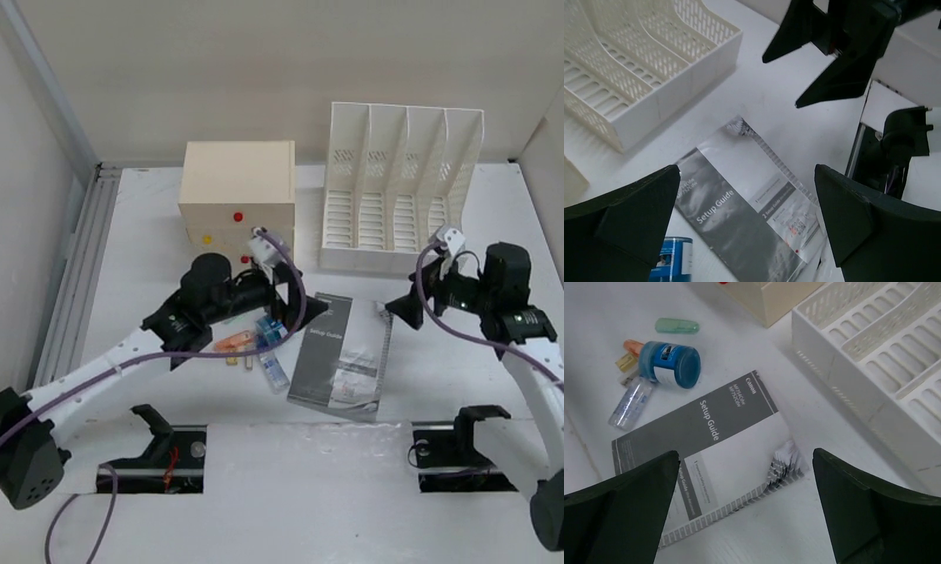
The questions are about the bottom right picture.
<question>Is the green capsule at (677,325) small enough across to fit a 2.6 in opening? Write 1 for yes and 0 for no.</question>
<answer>1</answer>
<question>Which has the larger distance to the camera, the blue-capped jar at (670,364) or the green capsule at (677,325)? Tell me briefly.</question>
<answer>The green capsule is farther.</answer>
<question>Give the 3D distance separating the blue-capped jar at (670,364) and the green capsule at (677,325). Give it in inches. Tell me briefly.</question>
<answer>Looks like 5.1 in.</answer>
